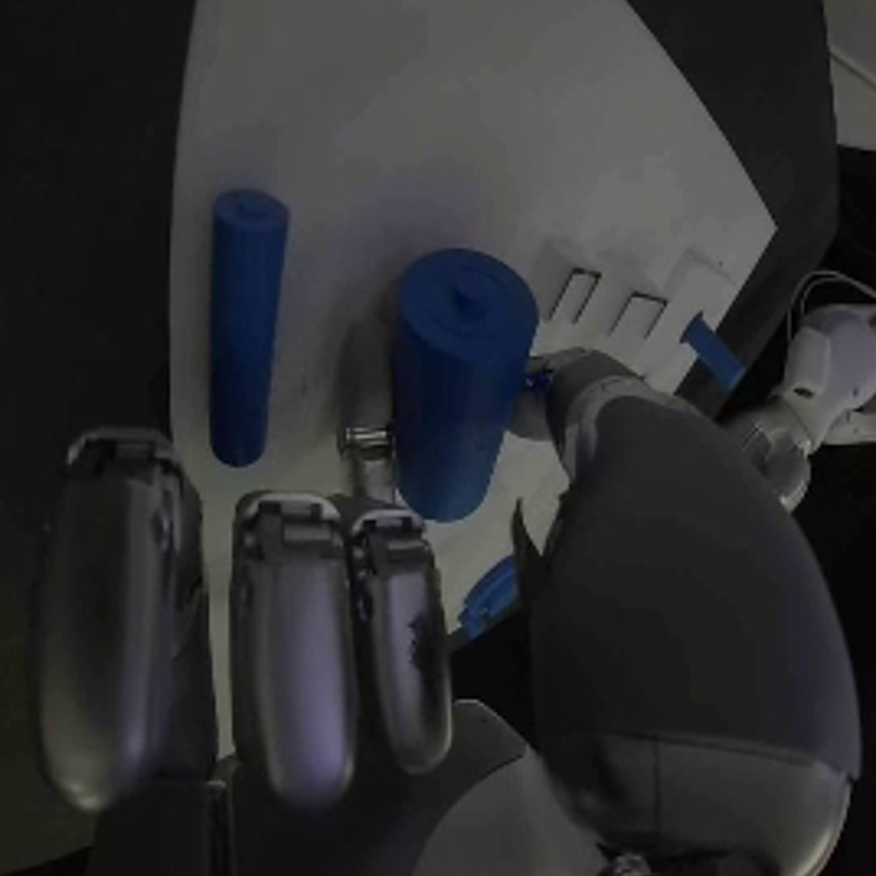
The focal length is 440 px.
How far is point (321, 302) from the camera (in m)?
0.107
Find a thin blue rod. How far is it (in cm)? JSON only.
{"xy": [250, 321], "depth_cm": 8.2}
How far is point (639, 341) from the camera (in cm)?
18.9
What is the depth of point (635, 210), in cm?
15.8
